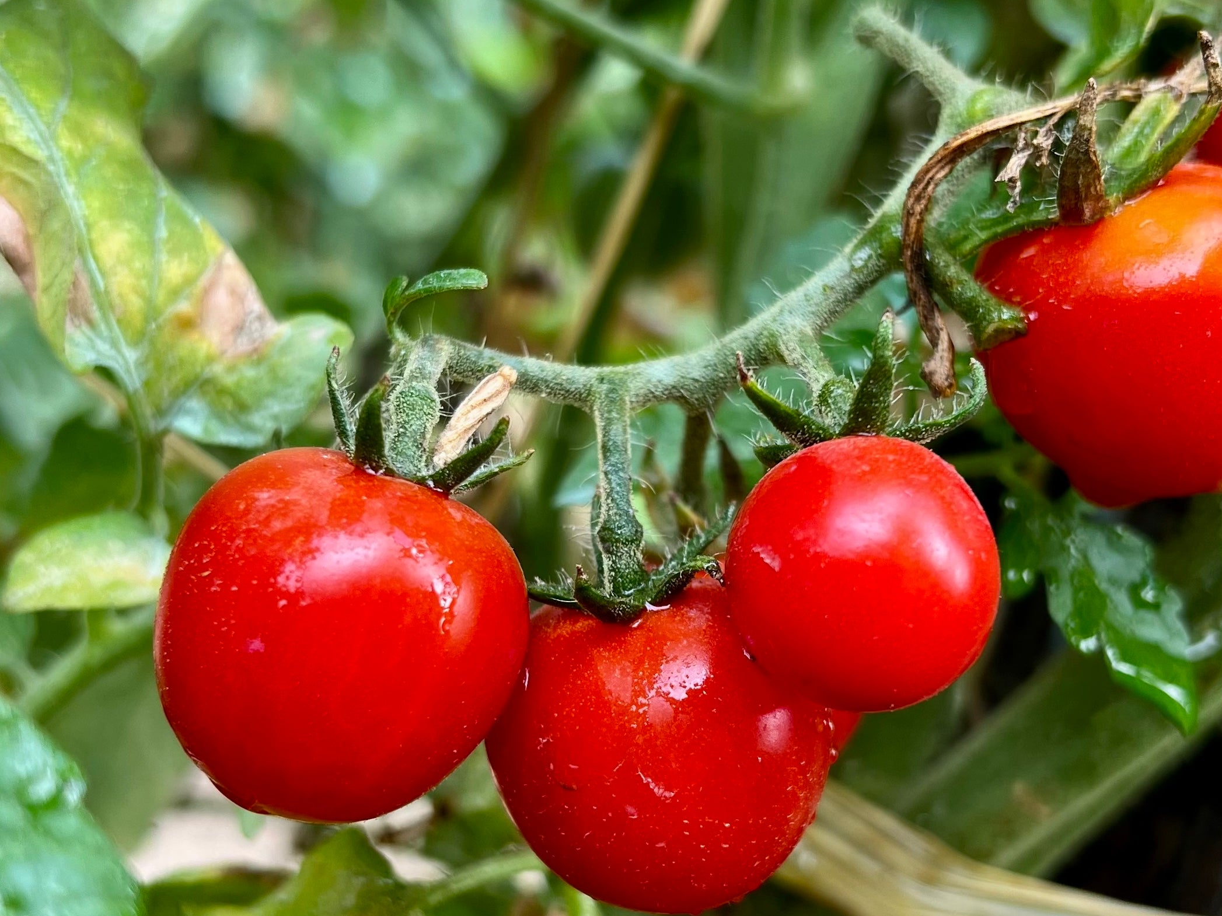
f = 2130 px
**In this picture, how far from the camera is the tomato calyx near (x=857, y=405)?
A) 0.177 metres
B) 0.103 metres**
A

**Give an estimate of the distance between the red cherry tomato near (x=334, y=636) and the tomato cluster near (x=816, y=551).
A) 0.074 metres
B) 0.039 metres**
B

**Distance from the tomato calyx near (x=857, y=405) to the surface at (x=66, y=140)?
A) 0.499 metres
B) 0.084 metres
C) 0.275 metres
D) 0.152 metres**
B

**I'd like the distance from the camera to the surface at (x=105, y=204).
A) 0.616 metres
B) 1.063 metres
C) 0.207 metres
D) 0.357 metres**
C

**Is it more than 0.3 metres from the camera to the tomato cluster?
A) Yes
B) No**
B

